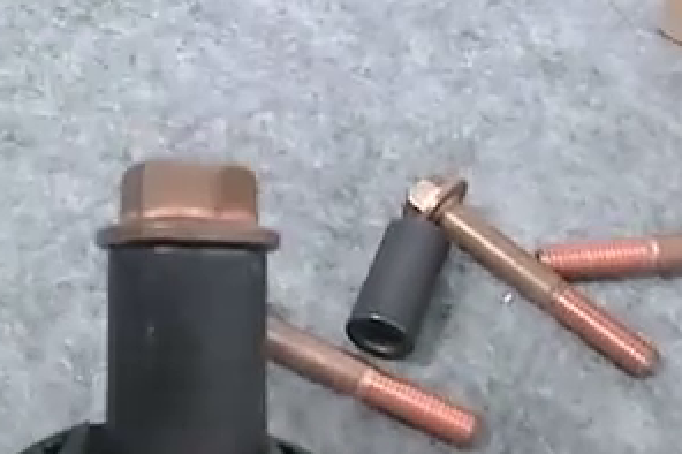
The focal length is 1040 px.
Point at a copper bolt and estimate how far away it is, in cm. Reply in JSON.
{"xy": [436, 199], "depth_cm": 27.6}
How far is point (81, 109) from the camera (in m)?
0.32
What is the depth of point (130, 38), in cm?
34.0
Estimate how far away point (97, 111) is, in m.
0.32
